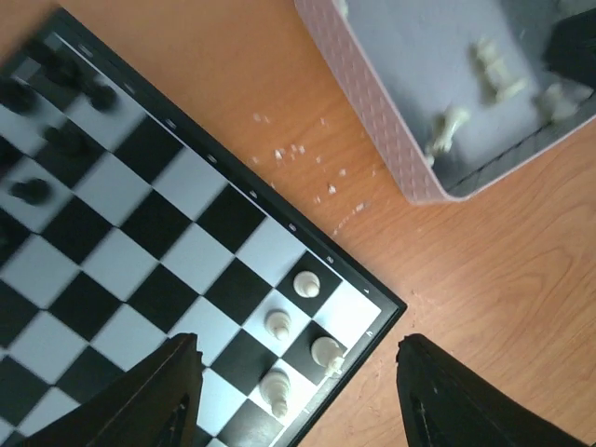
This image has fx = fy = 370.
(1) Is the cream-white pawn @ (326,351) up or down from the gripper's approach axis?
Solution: down
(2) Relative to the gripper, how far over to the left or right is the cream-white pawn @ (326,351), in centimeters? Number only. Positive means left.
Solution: -1.7
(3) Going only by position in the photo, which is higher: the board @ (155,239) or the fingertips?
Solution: the board @ (155,239)
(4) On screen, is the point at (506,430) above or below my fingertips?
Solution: below
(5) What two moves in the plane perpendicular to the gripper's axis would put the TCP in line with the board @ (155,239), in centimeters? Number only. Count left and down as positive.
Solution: (8.6, 2.8)
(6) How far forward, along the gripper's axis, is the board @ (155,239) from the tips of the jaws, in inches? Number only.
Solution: 4.8
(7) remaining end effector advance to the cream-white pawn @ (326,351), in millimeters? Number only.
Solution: 98
